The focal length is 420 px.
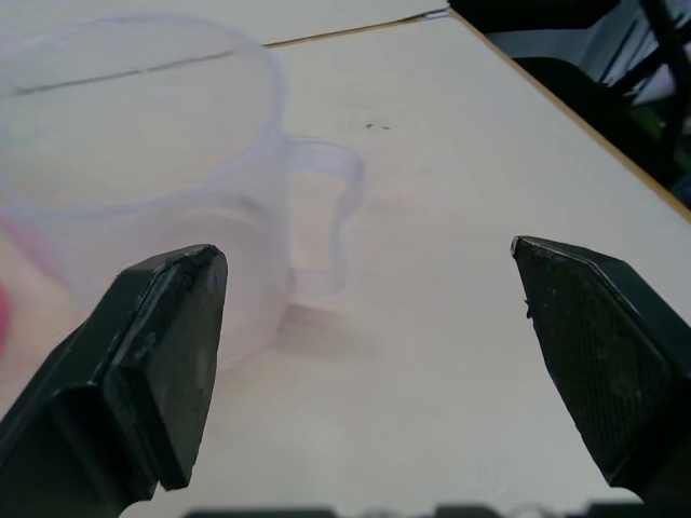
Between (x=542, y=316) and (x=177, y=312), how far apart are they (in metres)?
0.071

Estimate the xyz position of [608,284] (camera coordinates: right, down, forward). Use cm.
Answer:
(4.3, 0.5, 6.8)

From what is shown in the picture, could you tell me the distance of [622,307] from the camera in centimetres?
6.4

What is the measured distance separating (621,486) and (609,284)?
0.103ft

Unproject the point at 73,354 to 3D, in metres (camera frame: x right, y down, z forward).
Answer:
(-0.038, 0.014, 0.058)

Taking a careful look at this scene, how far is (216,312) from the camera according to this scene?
9.4cm

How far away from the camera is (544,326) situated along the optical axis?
86 millimetres

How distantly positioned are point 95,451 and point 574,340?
7.8 centimetres

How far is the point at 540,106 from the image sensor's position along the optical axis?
0.330 metres

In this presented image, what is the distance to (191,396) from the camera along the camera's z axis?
0.073 meters

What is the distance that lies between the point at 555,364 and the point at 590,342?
1.3cm

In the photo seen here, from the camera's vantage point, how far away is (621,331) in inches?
2.50

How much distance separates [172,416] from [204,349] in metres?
0.018

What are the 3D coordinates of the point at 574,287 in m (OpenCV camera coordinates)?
(0.041, 0.006, 0.074)

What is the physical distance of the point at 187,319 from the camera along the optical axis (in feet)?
0.234

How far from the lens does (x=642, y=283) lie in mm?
69

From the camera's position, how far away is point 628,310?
0.208 ft

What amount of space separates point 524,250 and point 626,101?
3.607 feet
